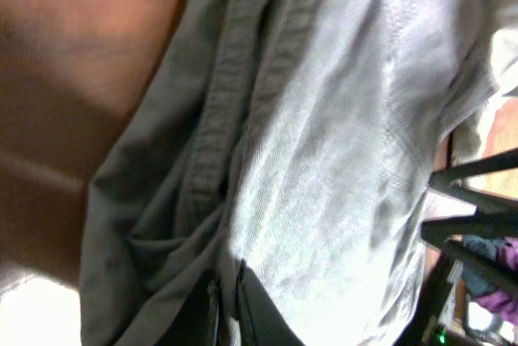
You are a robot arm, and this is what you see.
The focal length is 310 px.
the grey cloth seen at (202, 212) alignment move from the gripper axis - 0.009 m to the left / 0.007 m up
fingertips to the grey cloth seen at (202, 212) along approach axis - 0.028 m
